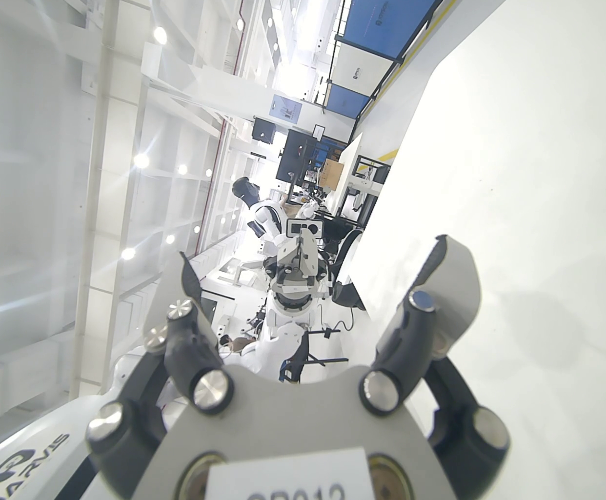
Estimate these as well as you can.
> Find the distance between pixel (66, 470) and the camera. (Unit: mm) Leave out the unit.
270
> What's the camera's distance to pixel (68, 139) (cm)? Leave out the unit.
328.3
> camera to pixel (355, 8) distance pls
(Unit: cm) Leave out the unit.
235.5
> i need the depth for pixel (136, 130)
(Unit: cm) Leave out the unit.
359.9
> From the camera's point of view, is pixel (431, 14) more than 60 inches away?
Yep
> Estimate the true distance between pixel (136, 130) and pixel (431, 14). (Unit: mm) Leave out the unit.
4425
